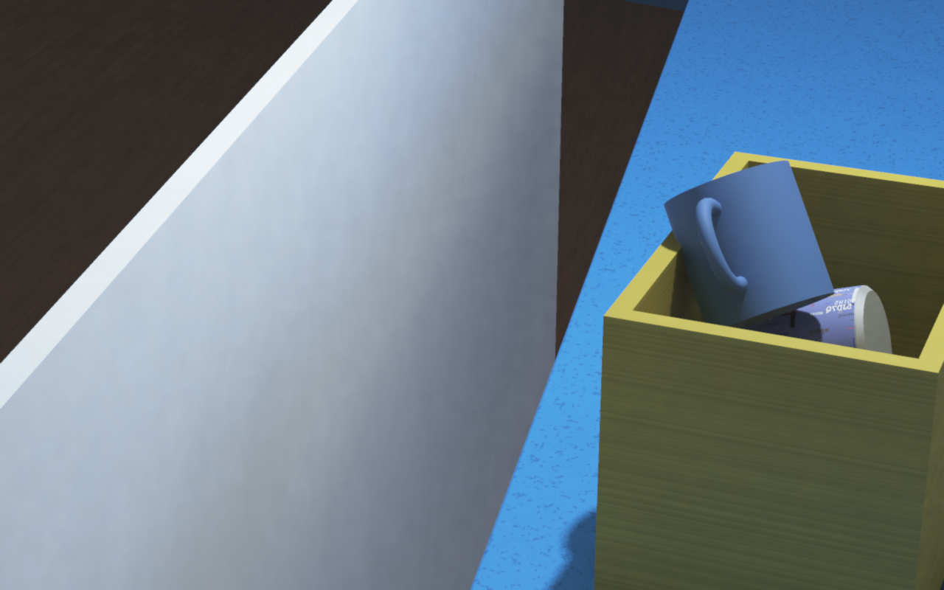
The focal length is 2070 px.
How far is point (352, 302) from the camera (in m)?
1.744
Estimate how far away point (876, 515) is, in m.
1.224
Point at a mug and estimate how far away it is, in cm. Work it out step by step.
Position in the image: (748, 246)
Endpoints: (723, 176), (772, 317)
Size in pixels = sqrt((772 - 723)**2 + (317 - 176)**2) = 149 px
Physical size ~ 9.4 cm
Distance from the camera = focal length * physical size / size in pixels = 2070 * 9.4 / 149 = 130.6 cm
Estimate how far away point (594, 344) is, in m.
1.706
